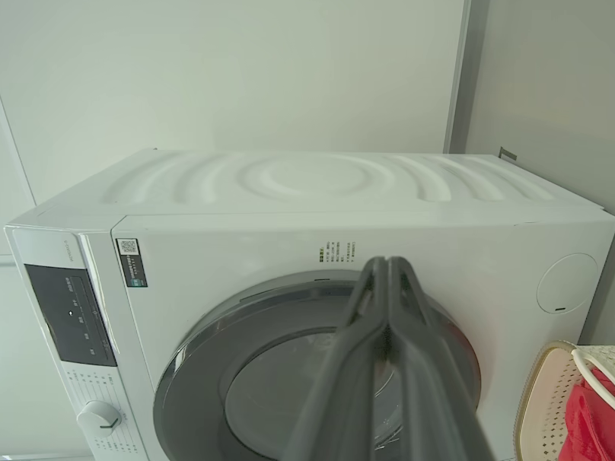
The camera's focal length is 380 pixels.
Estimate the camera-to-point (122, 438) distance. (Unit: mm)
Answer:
622 millimetres
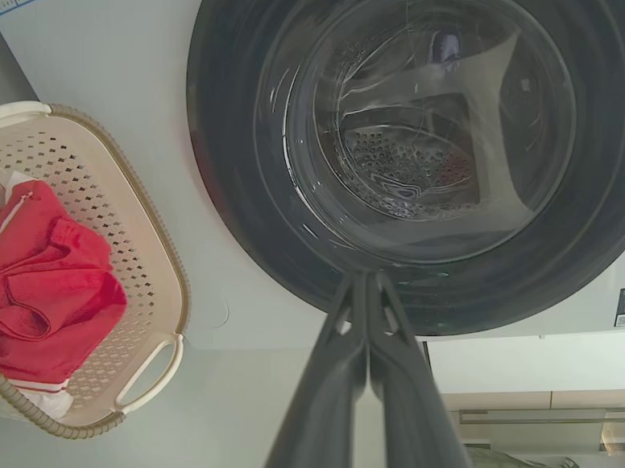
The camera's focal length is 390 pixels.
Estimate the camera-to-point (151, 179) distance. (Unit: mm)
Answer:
422 millimetres
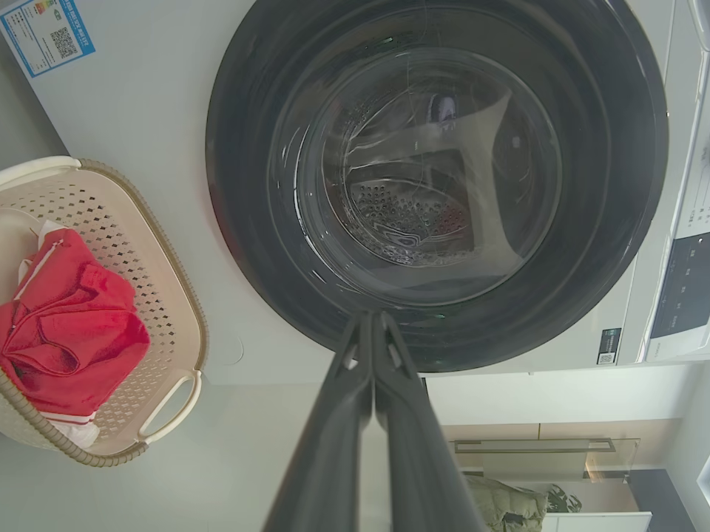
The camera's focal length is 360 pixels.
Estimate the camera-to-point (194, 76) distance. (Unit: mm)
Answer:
330 millimetres
